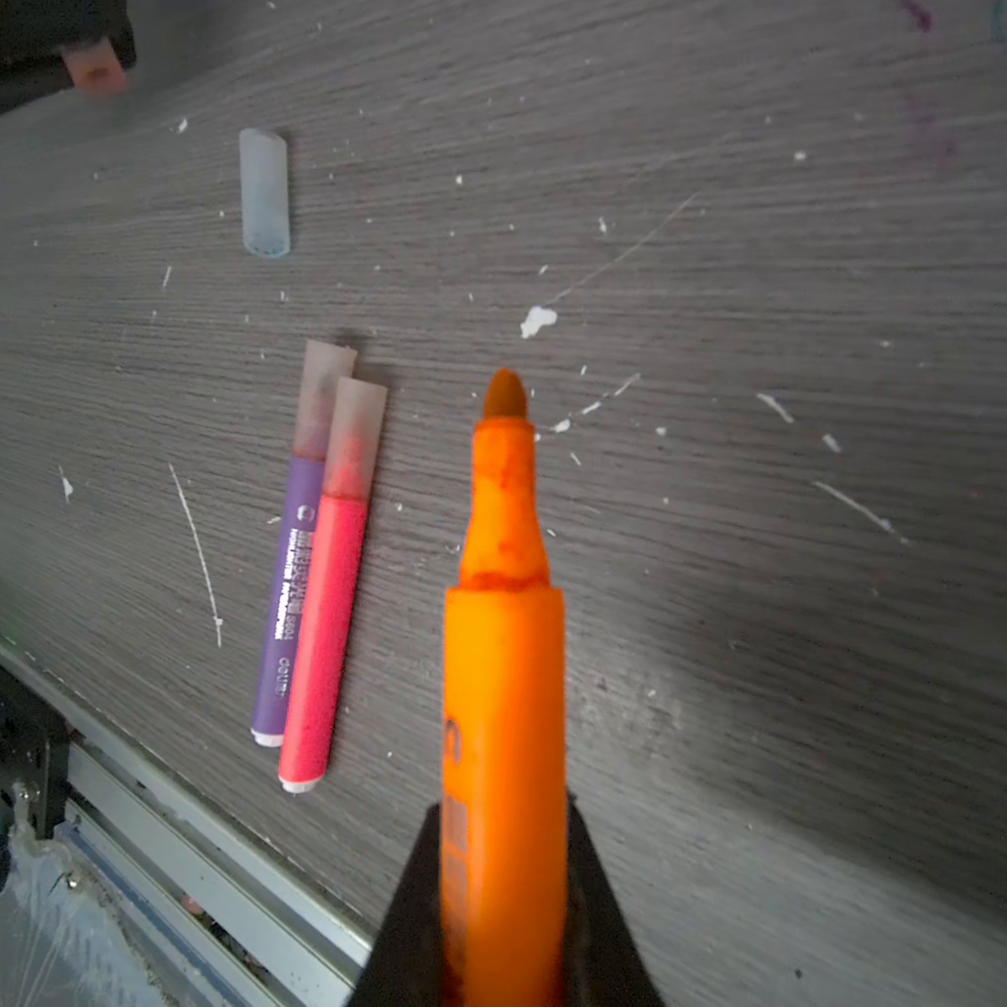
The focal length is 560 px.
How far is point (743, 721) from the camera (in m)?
0.13
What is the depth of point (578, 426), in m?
0.15
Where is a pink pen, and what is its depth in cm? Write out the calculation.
Position in the image: (361, 400)
Edges: (298, 792), (363, 382)
Apparent size = sqrt((363 - 298)**2 + (792 - 382)**2) = 415 px
Physical size ~ 13.0 cm
Depth = focal length * physical size / apparent size = 560 * 13.0 / 415 = 17.5 cm
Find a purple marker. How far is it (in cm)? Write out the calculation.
Position in the image: (327, 362)
Edges: (256, 741), (332, 344)
Apparent size = sqrt((332 - 256)**2 + (741 - 344)**2) = 404 px
Physical size ~ 13.0 cm
Depth = focal length * physical size / apparent size = 560 * 13.0 / 404 = 18.0 cm
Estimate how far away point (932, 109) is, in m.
0.11
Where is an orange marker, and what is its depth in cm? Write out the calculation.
Position in the image: (506, 610)
Edges: (445, 688), (563, 688)
Apparent size = 563 - 445 = 118 px
Physical size ~ 1.3 cm
Depth = focal length * physical size / apparent size = 560 * 1.3 / 118 = 6.2 cm
